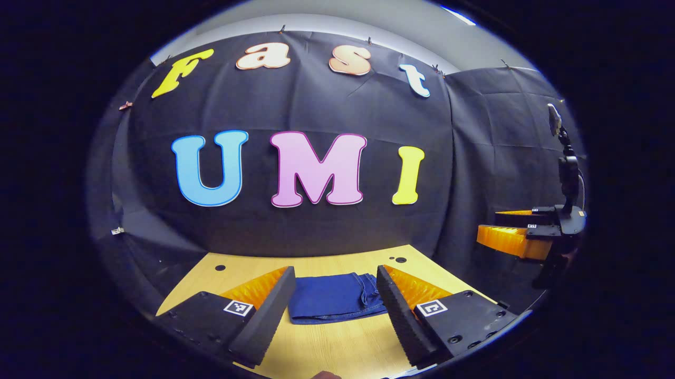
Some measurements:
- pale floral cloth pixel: Not in frame.
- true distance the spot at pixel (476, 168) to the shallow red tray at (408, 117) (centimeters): Not in view.
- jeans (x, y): (337, 297)
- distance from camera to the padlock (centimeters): Padlock not found.
